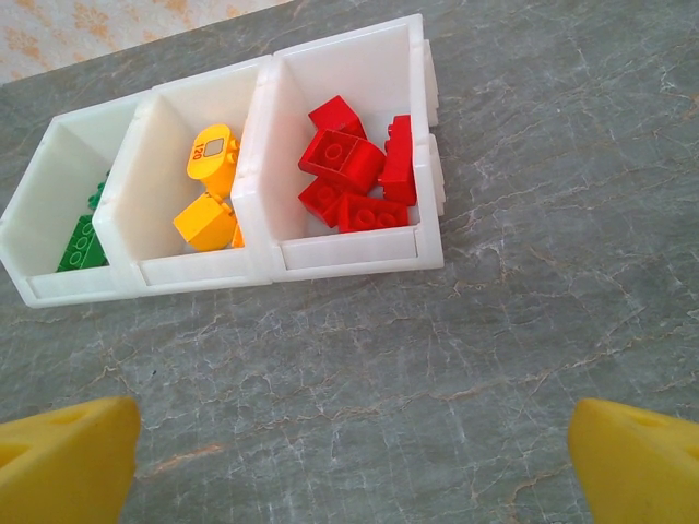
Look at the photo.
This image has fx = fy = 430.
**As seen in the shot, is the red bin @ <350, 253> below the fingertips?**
no

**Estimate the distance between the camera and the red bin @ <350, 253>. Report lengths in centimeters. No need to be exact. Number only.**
28

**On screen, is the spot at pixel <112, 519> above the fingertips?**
no

